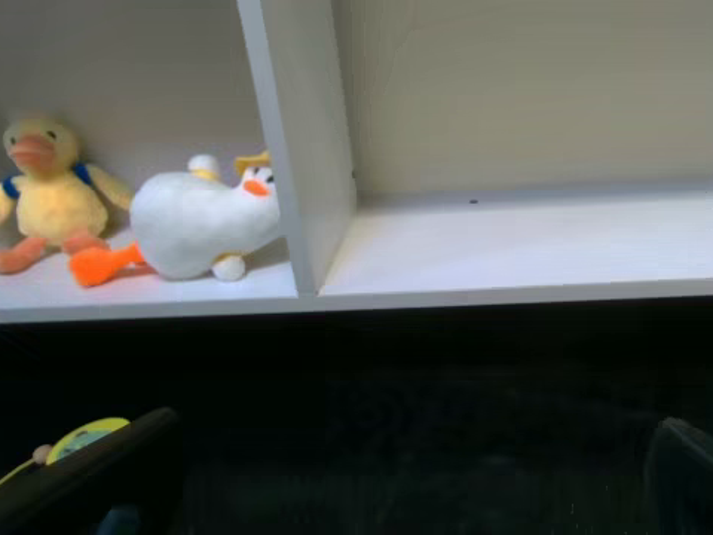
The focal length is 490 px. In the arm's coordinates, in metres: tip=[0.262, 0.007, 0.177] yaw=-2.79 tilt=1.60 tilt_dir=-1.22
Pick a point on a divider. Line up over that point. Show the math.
Divider: pixel (294, 149)
Spot straight below the gripper: below the image
Offset right in the image ≈ -0.080 m
Offset up in the image ≈ 0.222 m
Image right, in the arm's axes = (cos(yaw), sin(yaw)) = (cos(-2.79), sin(-2.79)) = (-0.939, -0.344)
Image up, in the arm's axes = (-sin(yaw), cos(yaw)) = (0.344, -0.939)
Move = offset right · image right + offset up · image up = -0.080 · (-0.939, -0.344) + 0.222 · (0.344, -0.939) = (0.151, -0.181) m
Target = tip + move = (0.262, 0.007) + (0.151, -0.181) = (0.413, -0.174) m
Distance to move = √(0.151² + (-0.181)²) = 0.236 m
Lined up already (within 0.02 m)? 0.236 ≥ 0.02, so no
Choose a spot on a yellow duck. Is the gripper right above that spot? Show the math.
Yellow duck: pixel (42, 187)
Spot straight below the gripper: below the image
Offset right in the image ≈ -0.325 m
Offset up in the image ≈ 0.310 m
Image right, in the arm's axes = (cos(yaw), sin(yaw)) = (cos(-2.79), sin(-2.79)) = (-0.939, -0.344)
Image up, in the arm's axes = (-sin(yaw), cos(yaw)) = (0.344, -0.939)
Move = offset right · image right + offset up · image up = -0.325 · (-0.939, -0.344) + 0.310 · (0.344, -0.939) = (0.412, -0.179) m
Target = tip + move = (0.262, 0.007) + (0.412, -0.179) = (0.674, -0.172) m
Distance to move = √(0.412² + (-0.179)²) = 0.449 m
Lined up (within 0.02 m)? 0.449 ≥ 0.02, so no
